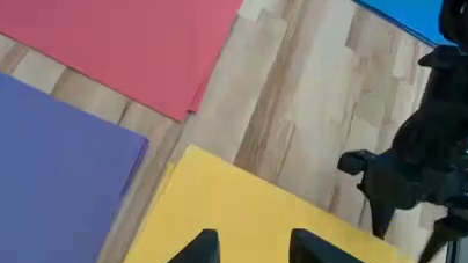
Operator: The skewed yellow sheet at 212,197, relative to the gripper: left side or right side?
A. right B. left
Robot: B
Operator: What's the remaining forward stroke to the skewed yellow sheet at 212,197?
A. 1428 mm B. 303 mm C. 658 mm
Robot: B
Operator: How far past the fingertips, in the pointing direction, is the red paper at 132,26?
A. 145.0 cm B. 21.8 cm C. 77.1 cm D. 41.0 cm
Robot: D
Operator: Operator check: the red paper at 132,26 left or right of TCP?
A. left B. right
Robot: A
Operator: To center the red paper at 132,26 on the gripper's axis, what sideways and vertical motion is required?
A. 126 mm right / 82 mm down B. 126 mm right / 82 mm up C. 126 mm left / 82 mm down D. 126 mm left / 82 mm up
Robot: D
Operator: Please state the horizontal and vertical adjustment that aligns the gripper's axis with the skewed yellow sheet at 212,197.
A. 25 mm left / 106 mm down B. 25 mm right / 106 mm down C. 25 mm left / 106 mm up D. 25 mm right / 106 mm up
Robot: A
